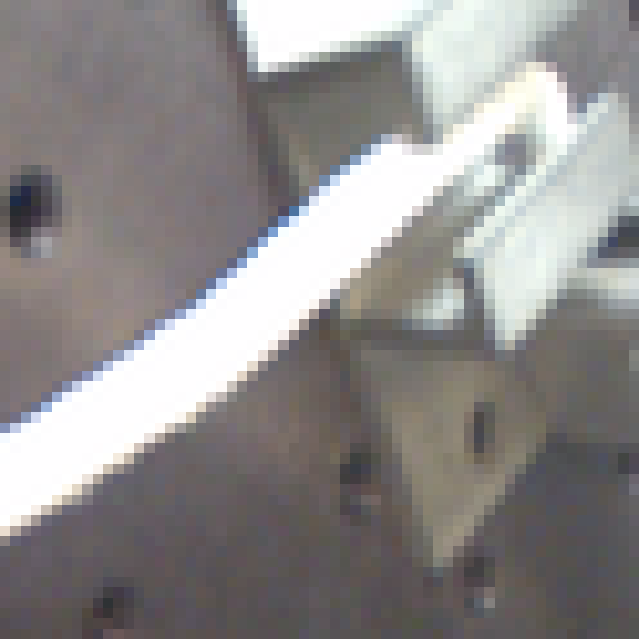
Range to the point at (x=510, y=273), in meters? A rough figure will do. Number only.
0.11
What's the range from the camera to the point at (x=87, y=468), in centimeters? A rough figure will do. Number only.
9
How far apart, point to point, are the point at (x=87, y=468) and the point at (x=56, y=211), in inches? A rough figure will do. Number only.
1
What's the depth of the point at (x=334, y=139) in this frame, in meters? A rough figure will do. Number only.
0.12
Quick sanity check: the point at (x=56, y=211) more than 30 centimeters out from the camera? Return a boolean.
False
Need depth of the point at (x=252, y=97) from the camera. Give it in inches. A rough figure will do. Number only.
5
